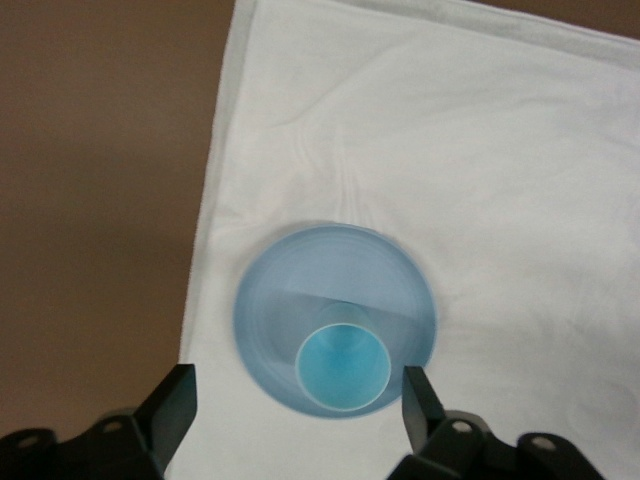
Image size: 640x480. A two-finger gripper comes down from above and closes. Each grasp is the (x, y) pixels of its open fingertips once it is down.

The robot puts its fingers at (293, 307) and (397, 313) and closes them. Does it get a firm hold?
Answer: No

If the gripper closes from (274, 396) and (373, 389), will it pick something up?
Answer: No

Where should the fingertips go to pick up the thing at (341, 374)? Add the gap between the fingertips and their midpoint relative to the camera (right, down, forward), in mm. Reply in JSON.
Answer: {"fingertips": [[293, 350], [390, 350]], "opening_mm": 90, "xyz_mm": [17, 98, 358]}

